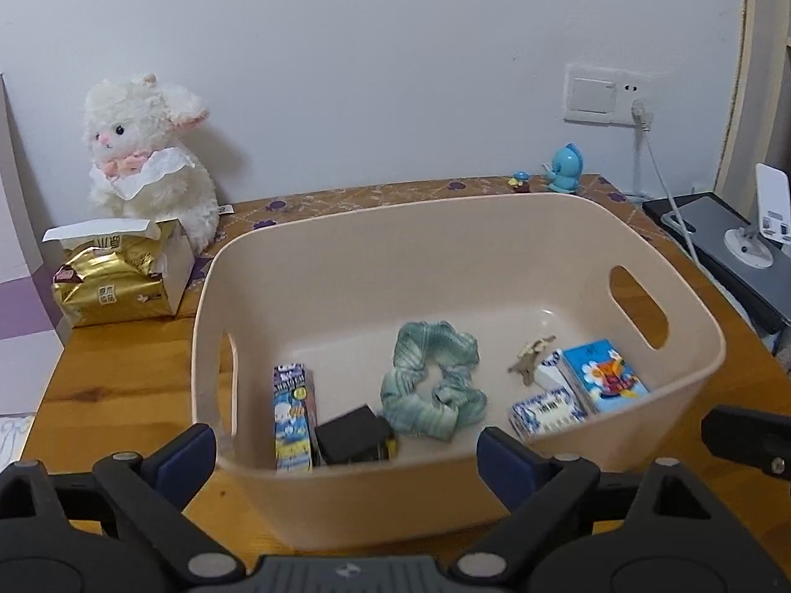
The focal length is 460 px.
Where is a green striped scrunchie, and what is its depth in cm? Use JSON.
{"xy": [433, 387], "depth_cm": 33.0}
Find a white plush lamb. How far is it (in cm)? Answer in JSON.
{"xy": [150, 154], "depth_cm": 45.6}
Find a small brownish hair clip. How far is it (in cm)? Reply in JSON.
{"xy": [529, 354], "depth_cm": 34.9}
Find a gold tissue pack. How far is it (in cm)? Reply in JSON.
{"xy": [113, 277], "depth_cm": 41.9}
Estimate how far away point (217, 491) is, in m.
0.294
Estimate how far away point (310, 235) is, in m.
0.328
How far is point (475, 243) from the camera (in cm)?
35.1
